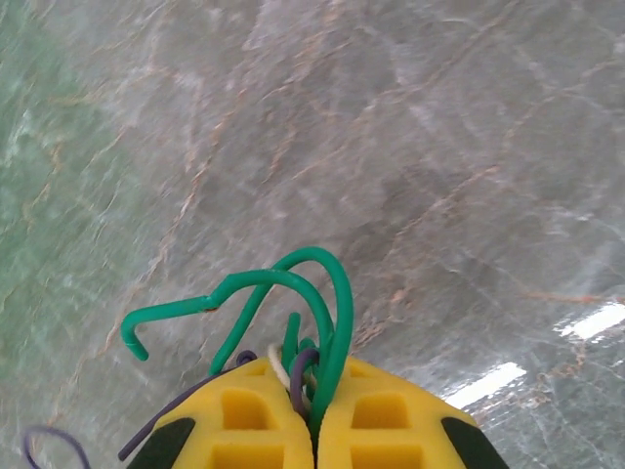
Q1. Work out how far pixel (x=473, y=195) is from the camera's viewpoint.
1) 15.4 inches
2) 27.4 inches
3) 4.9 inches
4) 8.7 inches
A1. 3)

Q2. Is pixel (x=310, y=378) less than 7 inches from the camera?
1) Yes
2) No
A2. 1)

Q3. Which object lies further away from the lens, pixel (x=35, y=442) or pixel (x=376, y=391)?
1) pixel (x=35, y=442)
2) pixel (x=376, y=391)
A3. 1)

